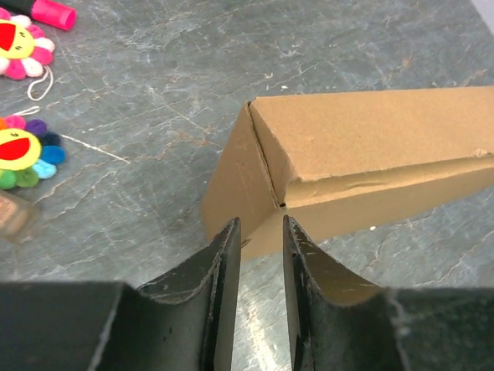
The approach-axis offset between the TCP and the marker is 0.270 meters.
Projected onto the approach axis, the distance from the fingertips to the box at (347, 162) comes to 0.023 meters.
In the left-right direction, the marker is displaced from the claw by 0.245 meters left.
